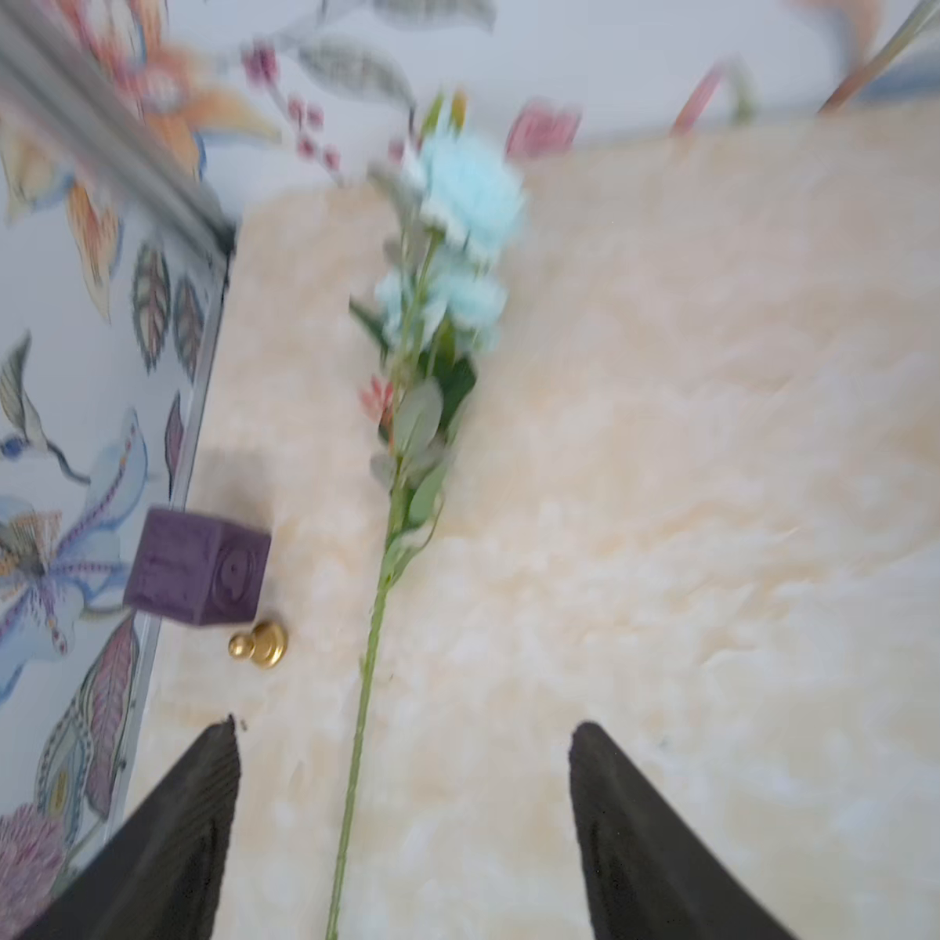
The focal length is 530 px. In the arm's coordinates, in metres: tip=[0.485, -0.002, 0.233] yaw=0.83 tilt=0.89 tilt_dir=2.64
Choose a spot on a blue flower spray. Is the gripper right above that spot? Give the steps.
Blue flower spray: pixel (475, 203)
Going straight down, the gripper lands at: (511, 710)
Error right in the picture ≈ 0.009 m, ignoring height (the point only appears left of the landing spot because of the viewpoint)
Error up in the picture ≈ 0.211 m
Picture right, in the arm's axes = (cos(yaw), sin(yaw)) = (cos(0.83), sin(0.83)) = (0.675, 0.738)
Picture up, in the arm's axes = (-sin(yaw), cos(yaw)) = (-0.738, 0.675)
Move = error right * picture right + error up * picture up = 0.009 * (0.675, 0.738) + 0.211 * (-0.738, 0.675) = (-0.150, 0.149) m
Goal = tip + move = (0.485, -0.002) + (-0.150, 0.149) = (0.335, 0.147) m
Distance to move = sqrt((-0.150)^2 + 0.149^2) = 0.211 m
Lined up (within 0.02 m)? 0.211 >= 0.02, so no
